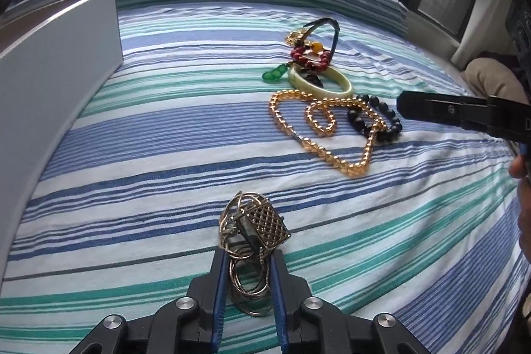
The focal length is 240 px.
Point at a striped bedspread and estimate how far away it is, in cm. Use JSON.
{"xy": [417, 241], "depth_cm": 15.4}
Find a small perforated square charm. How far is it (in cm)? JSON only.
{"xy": [263, 226], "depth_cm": 12.3}
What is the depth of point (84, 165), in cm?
15.2
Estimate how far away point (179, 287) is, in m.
0.12
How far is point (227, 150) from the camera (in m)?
0.18
